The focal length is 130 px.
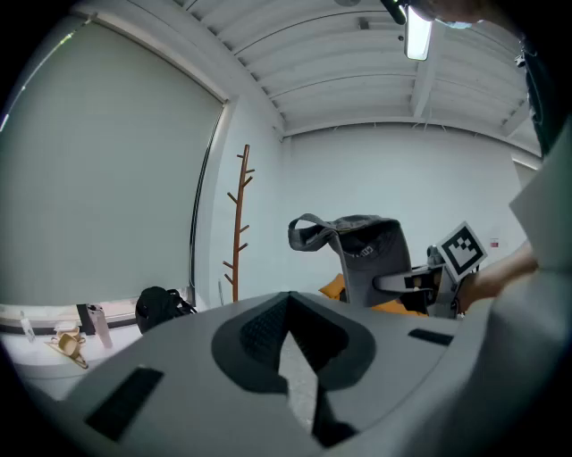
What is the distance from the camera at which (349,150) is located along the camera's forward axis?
1.49 metres

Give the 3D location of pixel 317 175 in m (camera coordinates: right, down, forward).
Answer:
(0.396, -0.689, 1.648)

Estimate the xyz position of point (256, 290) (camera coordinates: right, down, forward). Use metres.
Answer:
(-0.349, 0.701, 1.421)

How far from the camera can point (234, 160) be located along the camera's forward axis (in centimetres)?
110.5

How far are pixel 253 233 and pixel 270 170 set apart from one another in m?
0.84

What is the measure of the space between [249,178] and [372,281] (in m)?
0.76

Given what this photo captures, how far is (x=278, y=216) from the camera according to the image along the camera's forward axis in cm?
180.1

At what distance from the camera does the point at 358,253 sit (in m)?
0.26

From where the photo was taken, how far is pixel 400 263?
20.7cm

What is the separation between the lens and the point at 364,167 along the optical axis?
1412 mm

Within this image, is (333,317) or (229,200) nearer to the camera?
(333,317)

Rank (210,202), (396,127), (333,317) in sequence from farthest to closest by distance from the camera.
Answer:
(396,127), (210,202), (333,317)

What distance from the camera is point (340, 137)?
1.54 meters

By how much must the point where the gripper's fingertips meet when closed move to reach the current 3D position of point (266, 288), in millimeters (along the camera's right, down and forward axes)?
(-261, 702, 1483)

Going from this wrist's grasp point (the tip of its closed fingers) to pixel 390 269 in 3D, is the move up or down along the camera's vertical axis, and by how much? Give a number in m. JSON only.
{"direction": "down", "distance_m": 0.026}

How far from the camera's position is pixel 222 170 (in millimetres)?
1010

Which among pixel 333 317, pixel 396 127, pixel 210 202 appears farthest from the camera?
pixel 396 127

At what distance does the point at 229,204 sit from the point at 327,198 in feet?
3.66

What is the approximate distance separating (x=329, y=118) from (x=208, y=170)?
64.90 inches

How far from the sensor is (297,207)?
5.688ft

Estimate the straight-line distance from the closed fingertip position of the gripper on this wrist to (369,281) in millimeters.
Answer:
209

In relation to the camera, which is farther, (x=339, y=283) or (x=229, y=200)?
(x=339, y=283)

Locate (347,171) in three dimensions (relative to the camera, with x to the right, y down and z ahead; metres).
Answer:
(0.735, -0.697, 1.495)

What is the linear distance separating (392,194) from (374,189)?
21.4 cm

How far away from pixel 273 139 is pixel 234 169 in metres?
0.89

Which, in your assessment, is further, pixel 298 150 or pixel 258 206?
pixel 298 150

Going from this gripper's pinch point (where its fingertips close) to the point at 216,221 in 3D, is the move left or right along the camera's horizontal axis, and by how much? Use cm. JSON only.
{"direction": "left", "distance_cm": 56.0}
